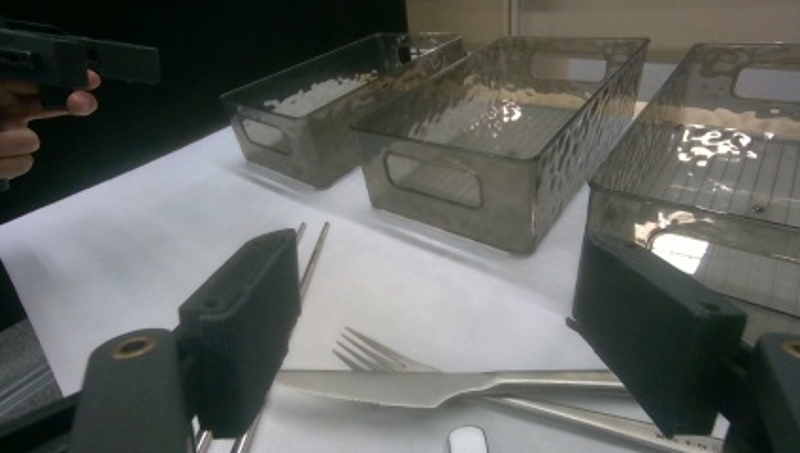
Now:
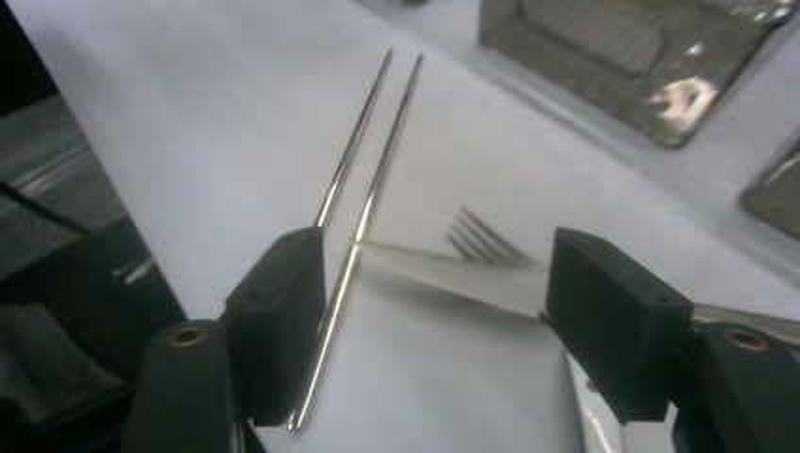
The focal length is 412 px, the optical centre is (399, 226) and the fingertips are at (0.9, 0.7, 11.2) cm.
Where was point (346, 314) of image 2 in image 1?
[255, 443]
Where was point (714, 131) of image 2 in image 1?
[554, 238]
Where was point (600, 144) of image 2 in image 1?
[470, 262]
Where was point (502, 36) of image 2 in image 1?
[387, 199]
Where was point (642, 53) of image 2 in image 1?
[472, 192]
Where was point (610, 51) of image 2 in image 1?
[454, 195]
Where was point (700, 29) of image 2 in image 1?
[496, 168]
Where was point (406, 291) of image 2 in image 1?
[310, 412]
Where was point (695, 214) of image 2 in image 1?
[548, 301]
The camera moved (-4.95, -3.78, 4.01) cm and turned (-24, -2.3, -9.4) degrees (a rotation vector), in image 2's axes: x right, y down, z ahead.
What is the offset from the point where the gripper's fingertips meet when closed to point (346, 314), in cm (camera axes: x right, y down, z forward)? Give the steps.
Match in image 1: (255, 443)
Lens distortion: small
Without the rotation = (255, 443) rotated by (24, 2.3, 9.4) degrees = (271, 231)
Shift in y = 231 - 314 = -83 px
Pixels from centre = 231 - 226 = 5 px
Depth = (focal length * move down - pixels from centre * move ahead) / shift = (412 * (-3.78) - 5 * 4.01) / (-83) = (-1557.36 - 20.05) / (-83) = -1577.41 / (-83) = 19.0 cm
Right of the camera = (x - centre x) * depth / focal length = (346 - 399) * 19.0 / 412 = -2.4 cm
Down from the camera = (y - centre y) * depth / focal length = (314 - 226) * 19.0 / 412 = 4.1 cm
From the fingertips = (right, down, depth) - fingertips = (-2.4, 4.1, 19.0) - (0.9, 0.7, 11.2) = (-3.3, 3.4, 7.8) cm
Between the fingers? no
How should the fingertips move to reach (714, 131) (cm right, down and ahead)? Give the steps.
Match in image 1: (554, 238)
Lens distortion: small
Without the rotation = (554, 238) rotated by (24, 2.3, 9.4) degrees = (595, 86)
Shift in x = 595 - 714 = -119 px
Pixels from centre = 595 - 399 = 196 px
Depth = (focal length * move right - pixels from centre * move ahead) / shift = (412 * (-4.95) - 196 * 4.01) / (-119) = (-2039.4 - 785.96) / (-119) = -2825.36 / (-119) = 23.7 cm
Right of the camera ≈ 18.3 cm
Down from the camera ≈ -5.6 cm
From the fingertips = (right, down, depth) - fingertips = (18.3, -5.6, 23.7) - (0.9, 0.7, 11.2) = (17.4, -6.3, 12.5) cm
Between the fingers? no
